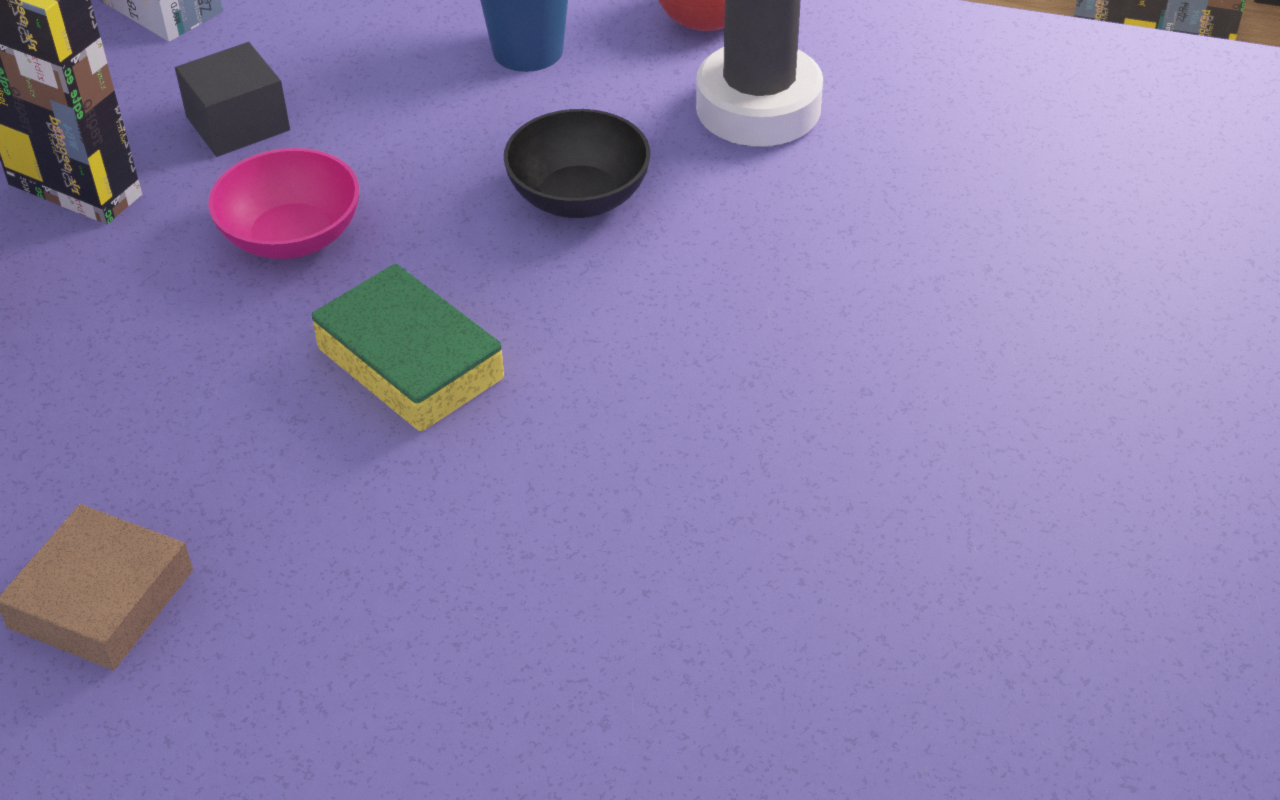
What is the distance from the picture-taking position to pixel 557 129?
1.349m

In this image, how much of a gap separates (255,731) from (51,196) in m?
0.503

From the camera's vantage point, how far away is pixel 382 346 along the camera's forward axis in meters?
1.182

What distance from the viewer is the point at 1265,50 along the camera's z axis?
144.9 cm

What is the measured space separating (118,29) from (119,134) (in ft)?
0.756

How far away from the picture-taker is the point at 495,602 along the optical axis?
42.42 inches

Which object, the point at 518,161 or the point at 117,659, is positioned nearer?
the point at 117,659

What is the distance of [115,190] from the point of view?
51.68 inches

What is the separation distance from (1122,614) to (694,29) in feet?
2.049

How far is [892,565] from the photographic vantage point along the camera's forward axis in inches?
43.03

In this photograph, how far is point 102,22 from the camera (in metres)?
1.495

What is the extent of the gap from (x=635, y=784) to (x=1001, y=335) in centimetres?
42.3

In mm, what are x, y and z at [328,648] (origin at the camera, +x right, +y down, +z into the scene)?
(-179, 143, 1056)

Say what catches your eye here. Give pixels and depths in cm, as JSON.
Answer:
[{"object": "bowl", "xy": [285, 202], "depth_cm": 132.6}]

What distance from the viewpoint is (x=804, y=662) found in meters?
1.045

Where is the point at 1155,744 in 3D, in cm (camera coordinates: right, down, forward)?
(28.1, 18.8, 100.4)

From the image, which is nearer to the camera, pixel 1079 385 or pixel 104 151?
pixel 1079 385
